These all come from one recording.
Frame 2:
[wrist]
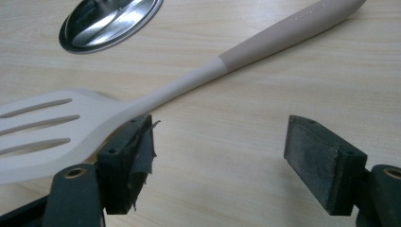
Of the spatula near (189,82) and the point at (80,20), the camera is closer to the spatula near (189,82).
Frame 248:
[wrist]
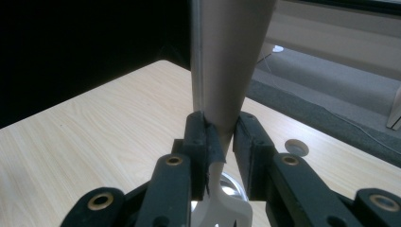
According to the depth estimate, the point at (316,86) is 200.4cm from the camera.
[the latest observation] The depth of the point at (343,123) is 162.0cm.
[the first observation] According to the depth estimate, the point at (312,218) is 10.9cm from the camera.
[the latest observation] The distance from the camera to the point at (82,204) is 5.5cm.
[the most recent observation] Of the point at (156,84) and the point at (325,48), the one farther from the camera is the point at (325,48).
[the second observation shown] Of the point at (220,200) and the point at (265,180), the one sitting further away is the point at (220,200).
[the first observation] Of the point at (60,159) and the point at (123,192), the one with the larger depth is the point at (60,159).
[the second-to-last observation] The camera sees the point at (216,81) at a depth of 16.8cm.
